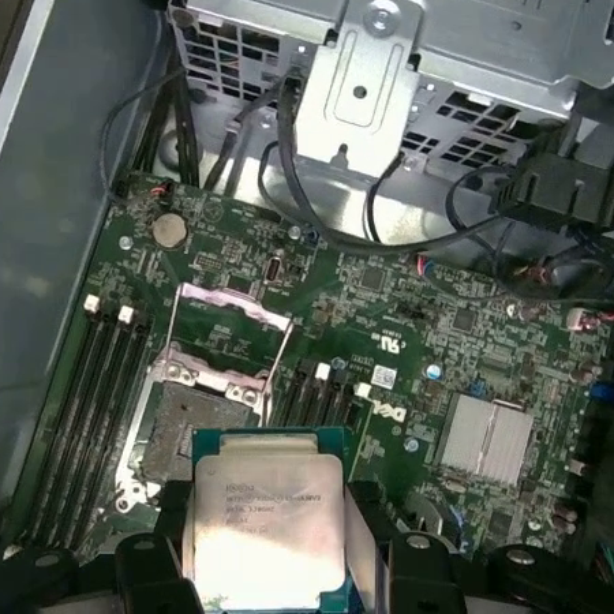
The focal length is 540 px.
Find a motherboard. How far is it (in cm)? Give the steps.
Position in the image: (220, 317)
Opposite edges: (60, 353), (563, 499)
Size in pixels = √((563 − 60)² + (499 − 353)²) = 524 px
True size ≈ 30.4 cm
Distance = focal length × true size / size in pixels = 540 × 30.4 / 524 = 31.3 cm
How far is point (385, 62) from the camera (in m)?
0.245
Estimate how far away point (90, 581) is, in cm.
10.3
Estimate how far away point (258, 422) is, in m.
0.312
